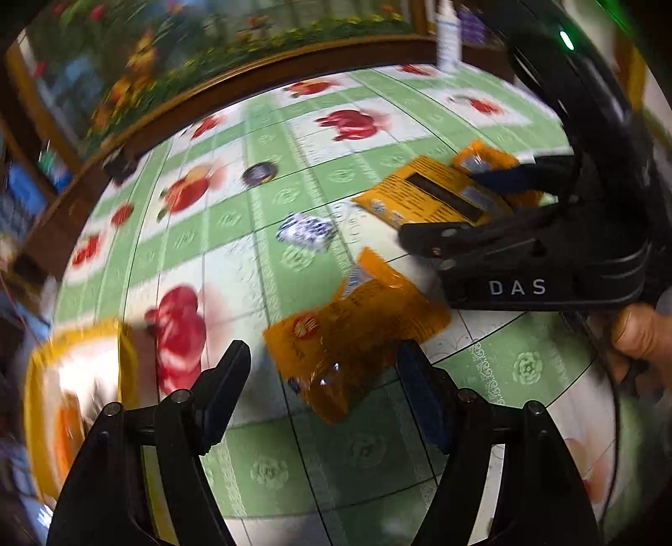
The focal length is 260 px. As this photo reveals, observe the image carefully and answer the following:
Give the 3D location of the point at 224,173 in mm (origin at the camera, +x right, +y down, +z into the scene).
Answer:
(-110, -114, 257)

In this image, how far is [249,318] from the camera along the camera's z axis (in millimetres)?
158

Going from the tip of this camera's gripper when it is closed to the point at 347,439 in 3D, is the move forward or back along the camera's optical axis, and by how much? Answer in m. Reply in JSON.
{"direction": "back", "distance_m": 0.019}

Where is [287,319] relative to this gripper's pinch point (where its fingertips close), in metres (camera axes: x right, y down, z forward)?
(-0.020, -0.010, 0.016)

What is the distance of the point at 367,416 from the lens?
0.380 ft

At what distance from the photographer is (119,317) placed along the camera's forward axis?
183 millimetres

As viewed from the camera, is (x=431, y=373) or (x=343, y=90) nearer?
(x=431, y=373)

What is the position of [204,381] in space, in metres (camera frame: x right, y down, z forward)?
(-0.044, 0.039, 0.084)

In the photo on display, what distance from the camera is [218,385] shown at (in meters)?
0.08

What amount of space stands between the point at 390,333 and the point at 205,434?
99 mm

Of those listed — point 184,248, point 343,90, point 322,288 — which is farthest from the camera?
point 343,90

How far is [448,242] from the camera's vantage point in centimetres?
10.5

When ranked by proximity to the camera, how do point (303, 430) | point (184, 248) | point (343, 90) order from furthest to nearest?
1. point (343, 90)
2. point (184, 248)
3. point (303, 430)

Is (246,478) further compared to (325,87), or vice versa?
(325,87)

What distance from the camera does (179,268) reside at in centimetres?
19.5

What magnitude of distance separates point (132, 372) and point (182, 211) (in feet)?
0.57

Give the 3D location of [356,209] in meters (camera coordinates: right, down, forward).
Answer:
(0.025, -0.049, 0.188)

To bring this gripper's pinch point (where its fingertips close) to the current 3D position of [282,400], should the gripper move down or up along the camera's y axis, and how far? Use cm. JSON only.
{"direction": "down", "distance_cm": 3.3}

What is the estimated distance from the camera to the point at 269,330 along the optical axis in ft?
0.48

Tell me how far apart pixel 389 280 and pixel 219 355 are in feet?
0.37

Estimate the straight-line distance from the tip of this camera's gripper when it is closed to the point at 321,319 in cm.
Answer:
1.3

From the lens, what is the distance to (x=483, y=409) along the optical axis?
0.06 metres

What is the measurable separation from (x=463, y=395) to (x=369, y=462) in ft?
0.21

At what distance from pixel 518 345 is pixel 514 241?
8.0cm

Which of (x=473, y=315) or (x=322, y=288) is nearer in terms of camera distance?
(x=473, y=315)

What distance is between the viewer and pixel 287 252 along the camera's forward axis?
179 mm

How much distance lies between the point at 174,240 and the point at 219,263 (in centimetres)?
7.0
